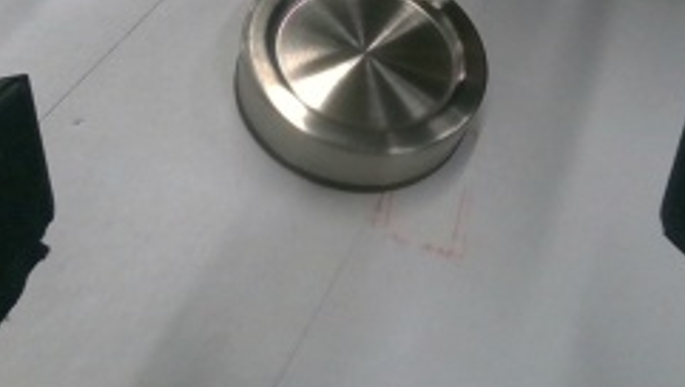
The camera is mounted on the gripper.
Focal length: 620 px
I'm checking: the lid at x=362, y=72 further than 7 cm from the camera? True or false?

true

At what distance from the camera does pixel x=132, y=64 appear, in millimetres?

180

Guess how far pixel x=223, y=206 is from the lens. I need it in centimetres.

16.5

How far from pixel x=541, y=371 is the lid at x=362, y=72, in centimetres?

9.1

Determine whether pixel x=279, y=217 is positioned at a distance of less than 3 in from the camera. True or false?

false

